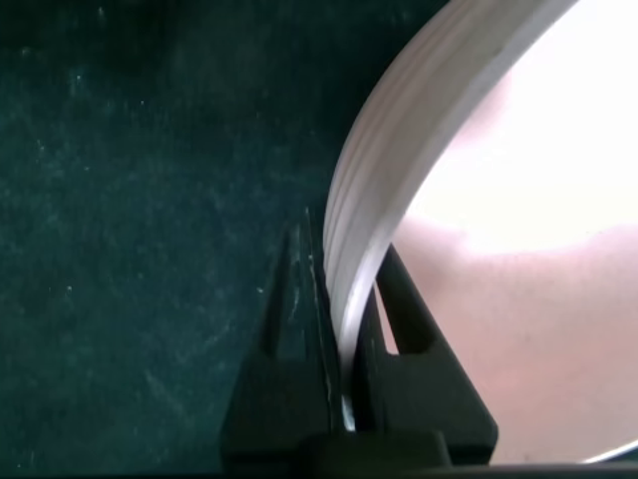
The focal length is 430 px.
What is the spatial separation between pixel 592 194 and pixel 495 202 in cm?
3.2

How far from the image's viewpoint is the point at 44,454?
17.2cm

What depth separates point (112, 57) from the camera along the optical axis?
0.360ft

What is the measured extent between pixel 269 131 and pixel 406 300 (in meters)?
0.069

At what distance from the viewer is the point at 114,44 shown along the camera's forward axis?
10.8 cm

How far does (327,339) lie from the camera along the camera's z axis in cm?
7.9

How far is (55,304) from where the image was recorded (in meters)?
0.142

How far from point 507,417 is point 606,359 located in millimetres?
38

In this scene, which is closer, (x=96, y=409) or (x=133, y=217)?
(x=133, y=217)

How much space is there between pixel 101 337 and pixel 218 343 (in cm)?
4.3

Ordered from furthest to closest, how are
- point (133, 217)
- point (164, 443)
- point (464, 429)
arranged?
point (164, 443) → point (133, 217) → point (464, 429)

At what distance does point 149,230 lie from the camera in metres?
0.136

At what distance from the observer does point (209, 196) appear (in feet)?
0.442

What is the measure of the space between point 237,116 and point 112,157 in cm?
3.9

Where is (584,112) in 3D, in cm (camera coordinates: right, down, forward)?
(7.9, -3.8, 13.2)

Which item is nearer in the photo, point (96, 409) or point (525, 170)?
point (525, 170)

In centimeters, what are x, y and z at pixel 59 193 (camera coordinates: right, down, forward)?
(-7.8, -1.4, 12.4)

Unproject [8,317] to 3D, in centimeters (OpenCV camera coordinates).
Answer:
(-10.7, 2.7, 14.0)

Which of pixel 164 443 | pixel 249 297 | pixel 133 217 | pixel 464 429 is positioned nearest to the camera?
pixel 464 429

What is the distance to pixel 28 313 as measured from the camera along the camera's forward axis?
0.141 meters

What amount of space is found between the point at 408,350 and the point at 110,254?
103mm

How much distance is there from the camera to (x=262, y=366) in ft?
0.240
